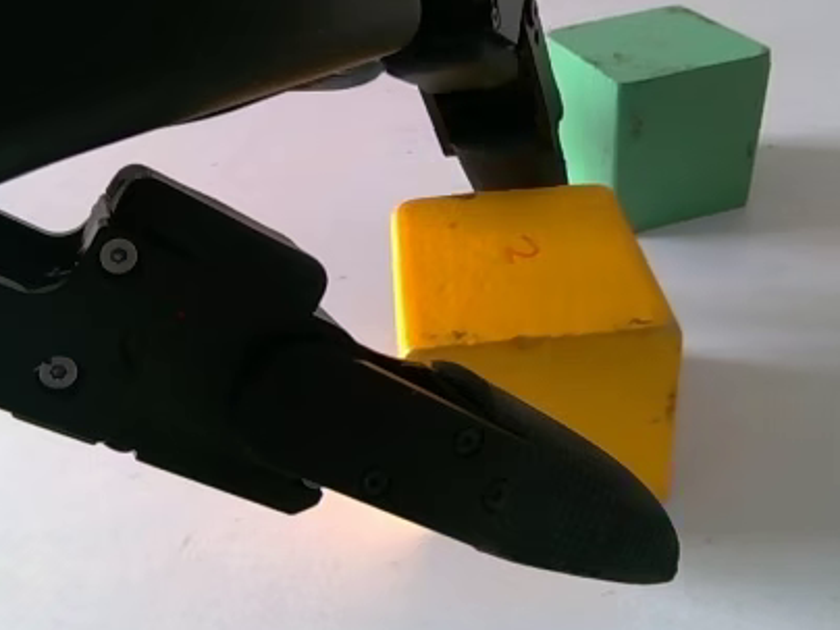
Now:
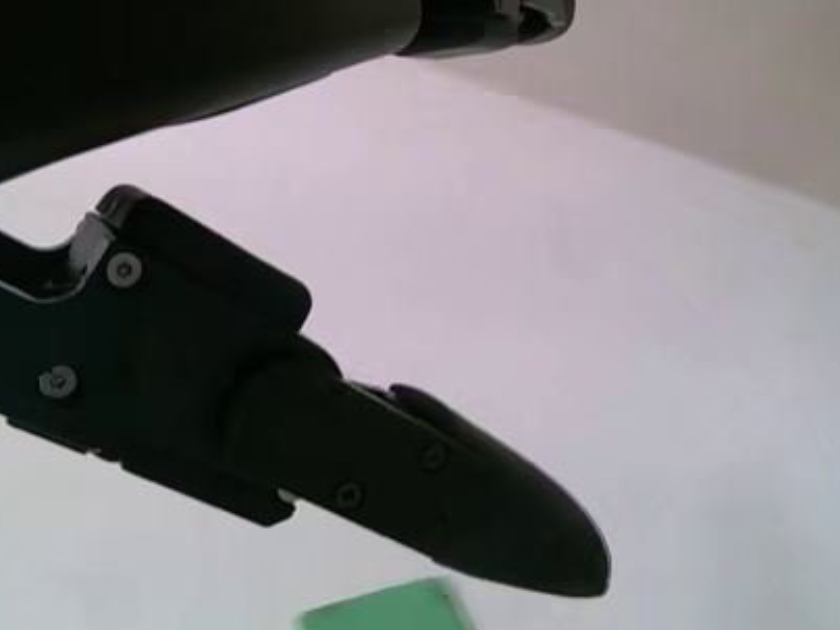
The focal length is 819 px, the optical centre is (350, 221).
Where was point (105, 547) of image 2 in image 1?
[408, 121]
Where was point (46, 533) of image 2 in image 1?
[361, 120]
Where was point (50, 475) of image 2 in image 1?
[358, 96]
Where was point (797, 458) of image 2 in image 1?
out of view
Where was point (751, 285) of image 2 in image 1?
out of view
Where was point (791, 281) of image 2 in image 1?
out of view
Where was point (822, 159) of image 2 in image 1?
out of view
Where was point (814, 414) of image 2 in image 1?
out of view
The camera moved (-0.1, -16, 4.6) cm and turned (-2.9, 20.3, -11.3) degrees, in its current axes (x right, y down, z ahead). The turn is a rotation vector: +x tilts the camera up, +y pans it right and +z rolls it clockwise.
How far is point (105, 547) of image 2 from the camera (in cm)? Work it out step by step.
In image 1: (408, 121)
Lens distortion: small
Without the rotation = (408, 121) rotated by (2.9, -20.3, 11.3) degrees = (137, 59)
Shift in y = 59 − 547 = -488 px
Pixels from centre = 59 − 221 = -162 px
Depth = (focal length × move down − pixels from centre × move ahead) / shift = (819 × (-16) − (-162) × 4.6) / (-488) = (-13104 − (-745.2)) / (-488) = -12358.8 / (-488) = 25.3 cm
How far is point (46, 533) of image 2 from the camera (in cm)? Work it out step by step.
In image 1: (361, 120)
Lens distortion: small
Without the rotation = (361, 120) rotated by (2.9, -20.3, 11.3) degrees = (86, 45)
Shift in y = 45 − 533 = -488 px
Pixels from centre = 45 − 221 = -176 px
Depth = (focal length × move down − pixels from centre × move ahead) / shift = (819 × (-16) − (-176) × 4.6) / (-488) = (-13104 − (-809.6)) / (-488) = -12294.4 / (-488) = 25.2 cm
